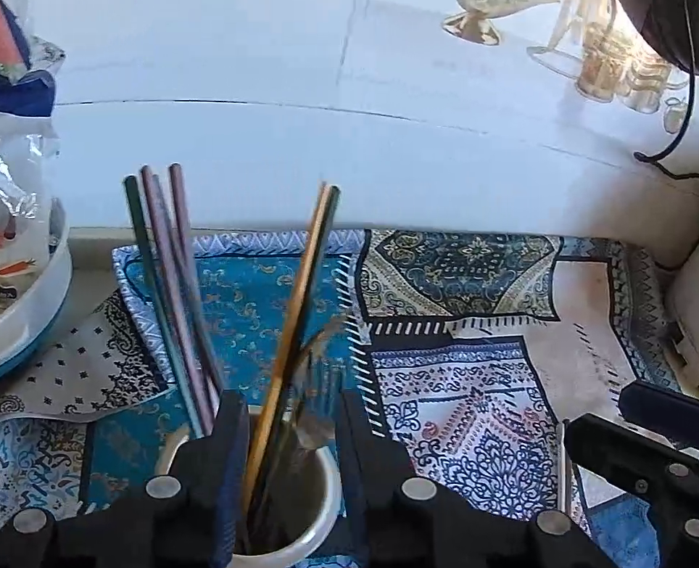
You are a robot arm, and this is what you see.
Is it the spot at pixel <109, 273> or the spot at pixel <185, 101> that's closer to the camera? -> The spot at pixel <185, 101>.
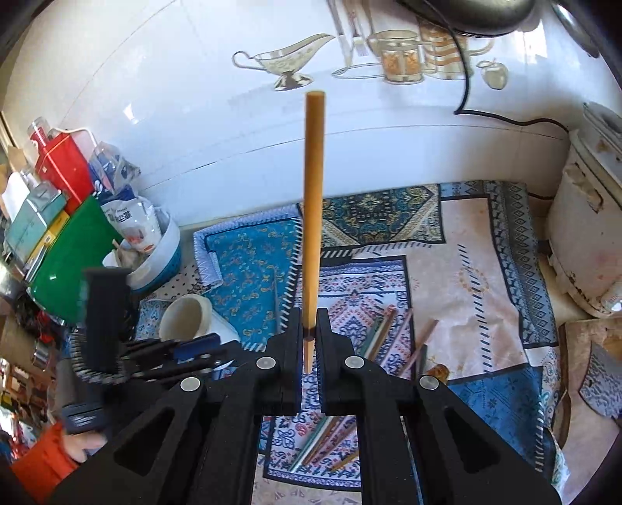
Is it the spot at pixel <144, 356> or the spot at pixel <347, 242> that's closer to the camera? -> The spot at pixel <144, 356>.
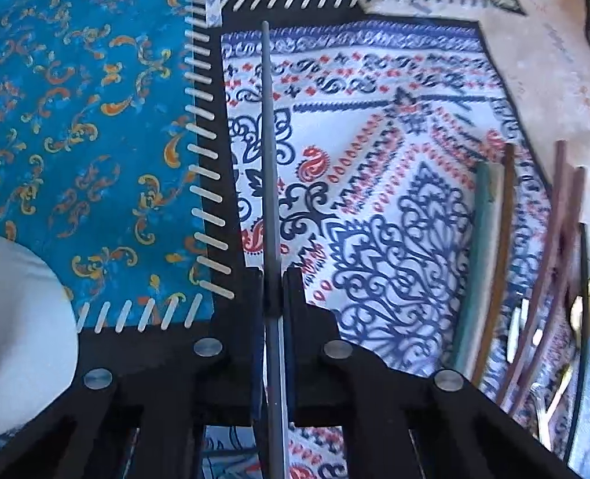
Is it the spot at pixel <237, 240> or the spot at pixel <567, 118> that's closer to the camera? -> The spot at pixel <237, 240>.
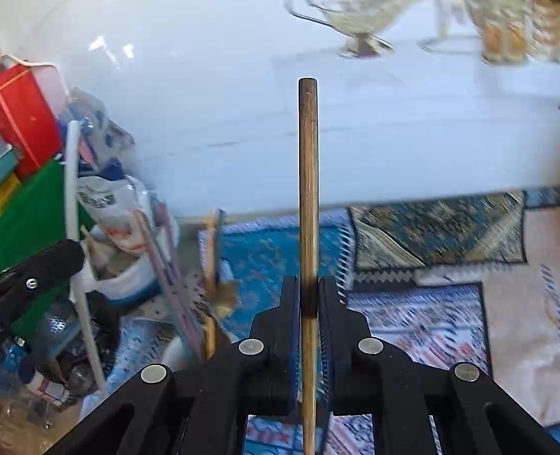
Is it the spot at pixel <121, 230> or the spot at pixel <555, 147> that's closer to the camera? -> The spot at pixel <555, 147>.
